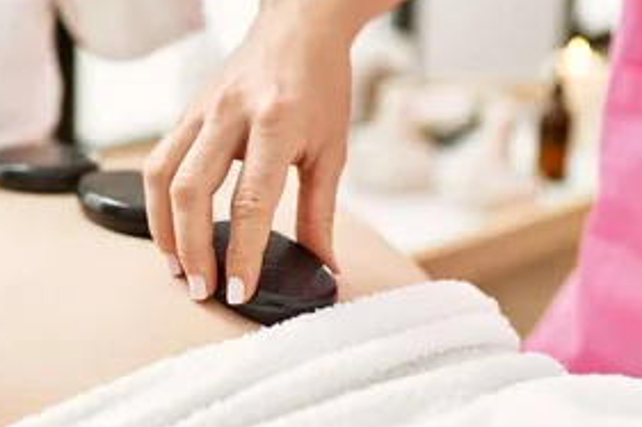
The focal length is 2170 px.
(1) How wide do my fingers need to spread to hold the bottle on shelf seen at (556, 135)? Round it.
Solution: 3 cm
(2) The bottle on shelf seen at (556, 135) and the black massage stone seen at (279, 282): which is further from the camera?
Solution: The bottle on shelf
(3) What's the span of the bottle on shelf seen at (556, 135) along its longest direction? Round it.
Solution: 10 cm
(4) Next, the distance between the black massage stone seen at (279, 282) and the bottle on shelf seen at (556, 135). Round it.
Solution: 115 cm
